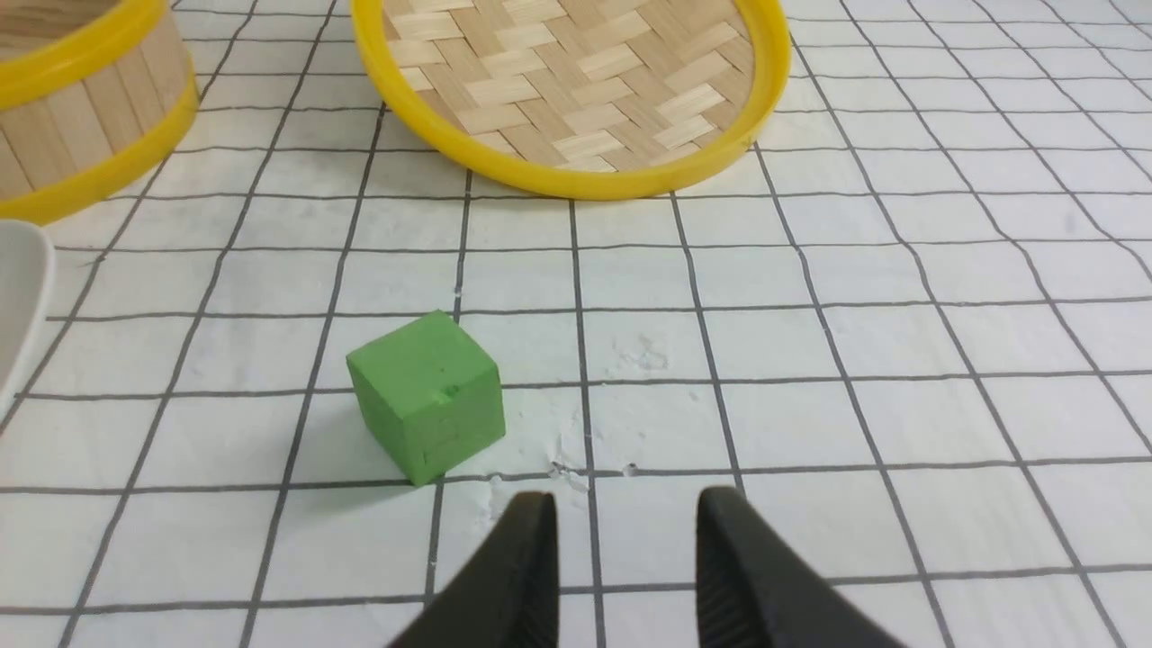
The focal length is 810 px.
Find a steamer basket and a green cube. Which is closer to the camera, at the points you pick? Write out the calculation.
Steamer basket: at (598, 100), depth ≈ 42.3 cm
Green cube: at (426, 374), depth ≈ 24.6 cm
Compare the depths: 24.6 < 42.3
Answer: green cube
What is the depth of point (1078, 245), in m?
0.361
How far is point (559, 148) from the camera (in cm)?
39.4
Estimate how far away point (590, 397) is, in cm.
28.9
